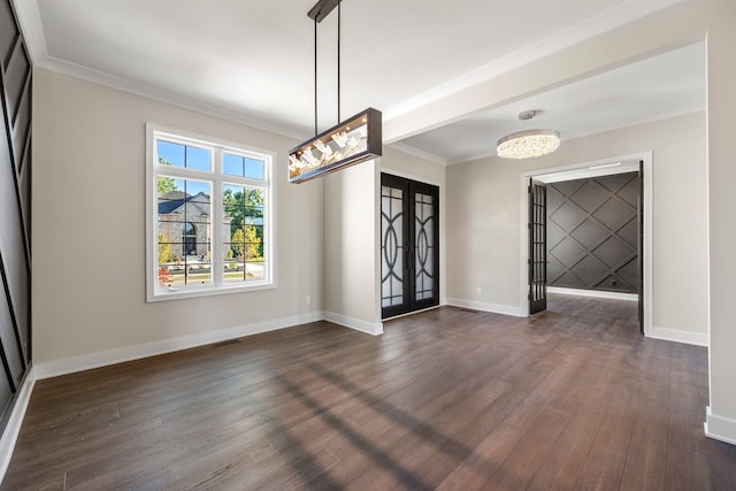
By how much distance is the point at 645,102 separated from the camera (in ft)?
12.2

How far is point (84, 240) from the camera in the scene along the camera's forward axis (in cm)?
308

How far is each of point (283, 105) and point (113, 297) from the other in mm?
2914

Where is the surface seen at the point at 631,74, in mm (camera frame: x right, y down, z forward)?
(2672, -1735, 3072)

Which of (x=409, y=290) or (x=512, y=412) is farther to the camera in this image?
(x=409, y=290)

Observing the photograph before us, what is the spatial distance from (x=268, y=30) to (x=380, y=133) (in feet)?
4.57

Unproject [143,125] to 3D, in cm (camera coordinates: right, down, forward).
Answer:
(-254, -135, 342)

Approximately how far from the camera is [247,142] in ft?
14.0

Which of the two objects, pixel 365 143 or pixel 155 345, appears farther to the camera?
pixel 155 345

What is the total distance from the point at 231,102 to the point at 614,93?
14.8 ft

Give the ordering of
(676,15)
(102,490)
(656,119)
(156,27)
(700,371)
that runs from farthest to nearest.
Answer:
1. (656,119)
2. (700,371)
3. (156,27)
4. (676,15)
5. (102,490)

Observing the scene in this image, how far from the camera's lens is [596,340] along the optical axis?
405 cm

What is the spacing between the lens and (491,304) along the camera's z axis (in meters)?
5.76

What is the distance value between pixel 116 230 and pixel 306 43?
2764 millimetres

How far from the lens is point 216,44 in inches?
105

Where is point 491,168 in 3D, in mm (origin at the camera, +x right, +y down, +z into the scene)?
(2352, -1466, 5773)

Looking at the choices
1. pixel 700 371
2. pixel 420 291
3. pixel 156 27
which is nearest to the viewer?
pixel 156 27

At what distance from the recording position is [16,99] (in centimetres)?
239

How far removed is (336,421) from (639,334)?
4.64m

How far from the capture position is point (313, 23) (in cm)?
244

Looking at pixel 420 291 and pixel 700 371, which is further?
pixel 420 291

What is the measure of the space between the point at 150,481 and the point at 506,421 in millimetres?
2262

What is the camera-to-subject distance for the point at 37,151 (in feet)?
9.31
